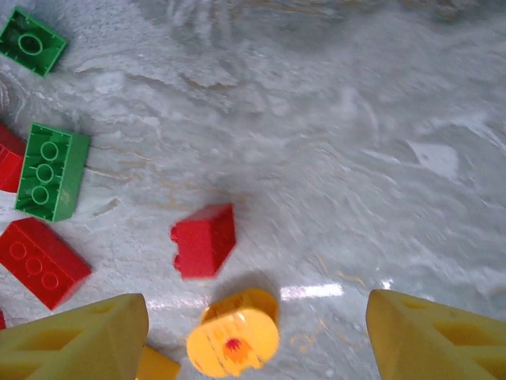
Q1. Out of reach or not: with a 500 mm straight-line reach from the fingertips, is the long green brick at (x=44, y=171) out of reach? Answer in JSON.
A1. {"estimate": false}

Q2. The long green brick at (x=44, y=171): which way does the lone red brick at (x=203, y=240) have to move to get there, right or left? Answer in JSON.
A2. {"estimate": "left"}

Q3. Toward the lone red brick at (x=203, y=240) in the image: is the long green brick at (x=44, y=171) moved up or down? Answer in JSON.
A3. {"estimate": "down"}

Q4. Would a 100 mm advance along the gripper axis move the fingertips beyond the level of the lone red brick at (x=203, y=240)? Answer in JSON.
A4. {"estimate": true}

